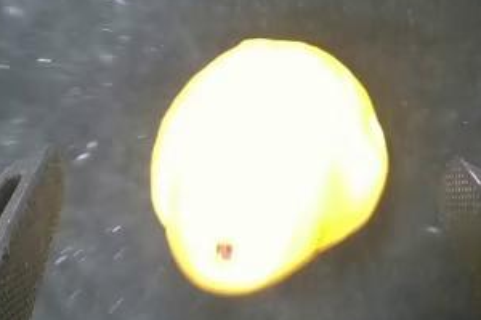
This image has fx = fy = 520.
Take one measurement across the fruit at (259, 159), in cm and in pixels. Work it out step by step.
Physical span: about 5.9 cm
Edges: (199, 70), (320, 249)
Apparent span = sqrt((320 - 199)^2 + (249 - 70)^2) = 216 px
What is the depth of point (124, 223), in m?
0.200
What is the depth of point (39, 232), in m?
0.113
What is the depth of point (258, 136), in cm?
12.8
